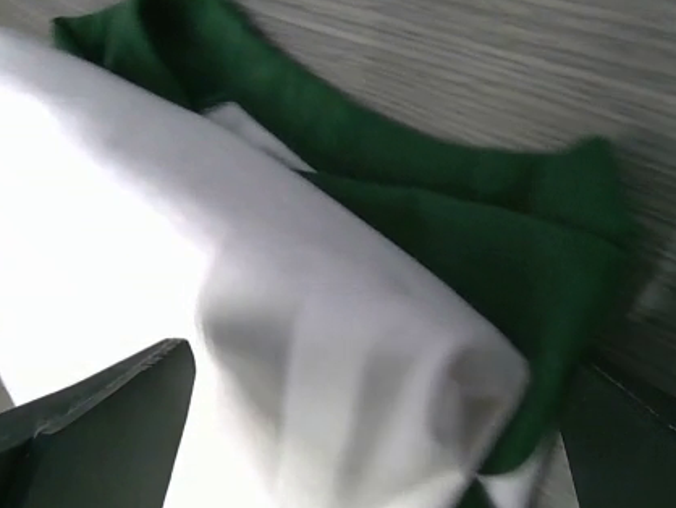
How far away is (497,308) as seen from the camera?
0.14 metres

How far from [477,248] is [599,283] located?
29 millimetres

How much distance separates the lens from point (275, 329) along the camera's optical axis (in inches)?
5.61

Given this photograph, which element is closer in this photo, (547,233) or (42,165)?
(547,233)

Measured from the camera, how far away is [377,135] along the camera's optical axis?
17.3cm

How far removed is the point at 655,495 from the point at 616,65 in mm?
86

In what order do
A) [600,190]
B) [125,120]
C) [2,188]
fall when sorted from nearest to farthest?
[600,190], [125,120], [2,188]

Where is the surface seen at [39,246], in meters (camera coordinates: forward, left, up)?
(0.212, 0.097, 0.002)

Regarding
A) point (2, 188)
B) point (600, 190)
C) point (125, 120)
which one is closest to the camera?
point (600, 190)

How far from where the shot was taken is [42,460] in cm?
8.7

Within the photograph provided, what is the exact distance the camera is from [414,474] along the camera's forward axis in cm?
13.2

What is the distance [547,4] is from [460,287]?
0.07 meters

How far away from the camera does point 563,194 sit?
135 millimetres

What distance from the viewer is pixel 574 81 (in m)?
0.14

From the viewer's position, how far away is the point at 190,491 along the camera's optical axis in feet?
0.61

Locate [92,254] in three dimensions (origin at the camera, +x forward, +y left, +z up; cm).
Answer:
(18.8, 7.0, 0.0)

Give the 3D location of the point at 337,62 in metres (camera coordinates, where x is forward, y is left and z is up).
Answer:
(0.183, 0.000, 0.054)

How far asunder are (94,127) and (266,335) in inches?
3.21

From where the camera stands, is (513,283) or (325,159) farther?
(325,159)

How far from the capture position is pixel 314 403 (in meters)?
0.14

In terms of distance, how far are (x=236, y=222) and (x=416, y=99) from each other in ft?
0.19

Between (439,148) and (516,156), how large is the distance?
0.02 meters

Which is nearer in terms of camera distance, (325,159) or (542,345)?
(542,345)
